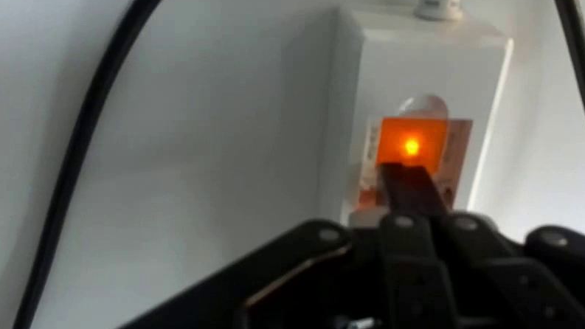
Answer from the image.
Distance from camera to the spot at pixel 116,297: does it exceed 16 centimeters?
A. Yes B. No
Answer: A
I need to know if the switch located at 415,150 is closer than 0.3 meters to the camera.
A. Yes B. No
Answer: A
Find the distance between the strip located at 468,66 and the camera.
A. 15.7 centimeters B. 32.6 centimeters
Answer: A
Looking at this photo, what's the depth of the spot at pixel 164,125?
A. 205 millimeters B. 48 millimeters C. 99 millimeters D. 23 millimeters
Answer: A
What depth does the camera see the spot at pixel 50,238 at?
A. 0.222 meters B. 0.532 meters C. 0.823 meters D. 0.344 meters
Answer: A
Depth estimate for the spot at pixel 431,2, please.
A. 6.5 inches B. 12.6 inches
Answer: A
